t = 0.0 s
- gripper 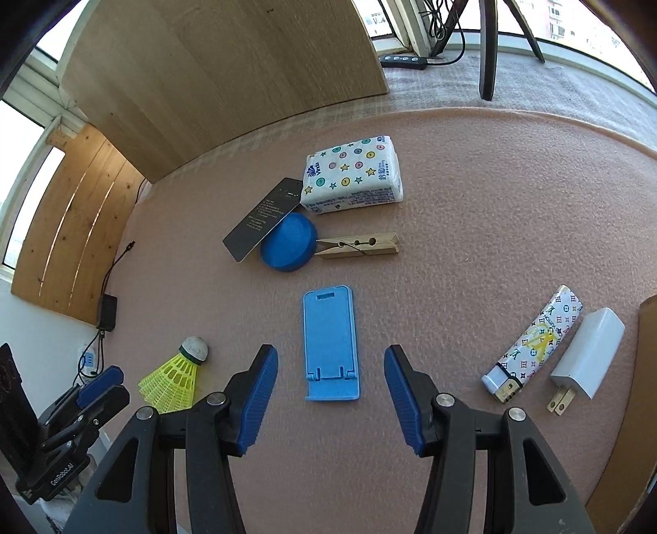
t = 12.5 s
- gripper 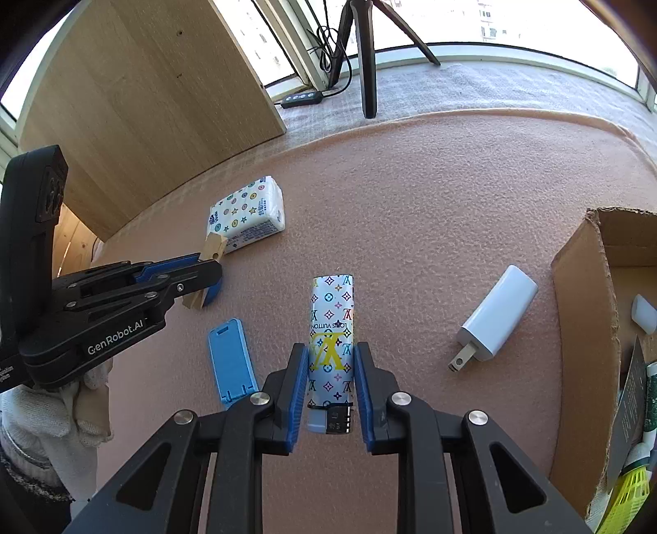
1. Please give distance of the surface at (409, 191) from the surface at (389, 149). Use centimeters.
5.9
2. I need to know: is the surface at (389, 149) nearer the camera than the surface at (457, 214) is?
No.
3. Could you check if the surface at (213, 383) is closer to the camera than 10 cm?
No.
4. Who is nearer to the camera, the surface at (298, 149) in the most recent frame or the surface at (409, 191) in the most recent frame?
surface at (409, 191) in the most recent frame
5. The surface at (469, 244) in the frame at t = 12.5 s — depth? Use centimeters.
15.6
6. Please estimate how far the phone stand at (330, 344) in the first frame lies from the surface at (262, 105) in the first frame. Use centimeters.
31.5
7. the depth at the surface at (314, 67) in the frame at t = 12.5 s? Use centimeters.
26.9
